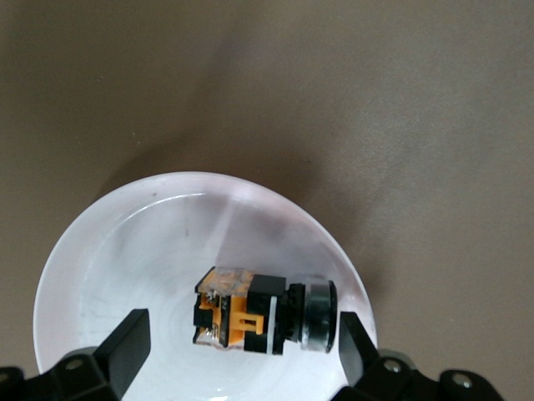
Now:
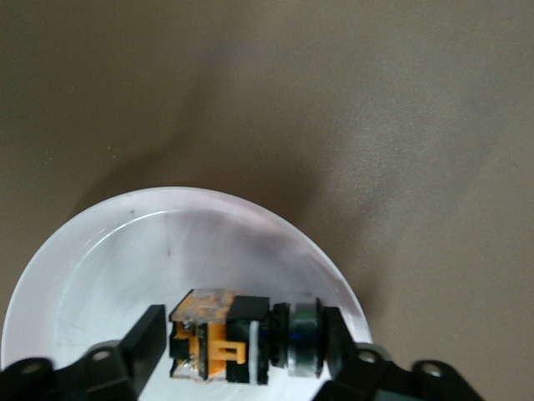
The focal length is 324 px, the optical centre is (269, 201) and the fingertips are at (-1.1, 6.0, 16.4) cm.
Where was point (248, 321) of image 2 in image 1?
[268, 296]
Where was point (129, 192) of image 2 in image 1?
[153, 176]
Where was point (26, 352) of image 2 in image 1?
[54, 323]
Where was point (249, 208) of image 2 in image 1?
[265, 194]
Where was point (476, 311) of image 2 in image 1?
[471, 297]
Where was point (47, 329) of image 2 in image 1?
[73, 301]
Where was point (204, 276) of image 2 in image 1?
[223, 256]
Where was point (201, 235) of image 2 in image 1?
[219, 218]
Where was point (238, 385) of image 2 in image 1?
[254, 354]
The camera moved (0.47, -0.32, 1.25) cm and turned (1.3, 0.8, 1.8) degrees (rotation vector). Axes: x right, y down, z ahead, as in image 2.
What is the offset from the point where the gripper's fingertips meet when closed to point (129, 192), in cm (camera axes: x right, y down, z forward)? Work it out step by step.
Match in image 1: (153, 176)
Lens distortion: small
Corrected for the turn = (153, 176) rotated by (-1.3, -0.8, -1.8) degrees = (147, 187)
Disparity in x = 147 - 129 = 18 px
Pixels from centre = 147 - 269 = -122 px
Depth = (focal length * move right - pixels from centre * move ahead) / disparity = (324 * 0.47 - (-122) * 1.25) / 18 = (152.28 - (-152.5)) / 18 = 304.78 / 18 = 16.9 cm
Right of the camera = (x - centre x) * depth / focal length = (129 - 269) * 16.9 / 324 = -7.3 cm
Down from the camera = (y - centre y) * depth / focal length = (192 - 201) * 16.9 / 324 = -0.5 cm
Offset = (right, down, depth) - fingertips = (-7.3, -0.5, 16.9) - (-1.1, 6.0, 16.4) = (-6.2, -6.5, 0.5) cm
Would the fingertips close on that exact spot? no
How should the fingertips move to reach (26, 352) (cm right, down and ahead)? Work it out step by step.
Match in image 1: (54, 323)
Lens distortion: small
Corrected for the turn = (54, 323) rotated by (-1.3, -0.8, -1.8) degrees = (50, 340)
Disparity in x = 50 - 26 = 24 px
Pixels from centre = 50 - 269 = -219 px
Depth = (focal length * move right - pixels from centre * move ahead) / disparity = (324 * 0.47 - (-219) * 1.25) / 24 = (152.28 - (-273.75)) / 24 = 426.03 / 24 = 17.8 cm
Right of the camera ≈ -13.5 cm
Down from the camera ≈ 8.4 cm
Offset = (right, down, depth) - fingertips = (-13.5, 8.4, 17.8) - (-1.1, 6.0, 16.4) = (-12.4, 2.4, 1.4) cm
Would the fingertips close on that exact spot? no
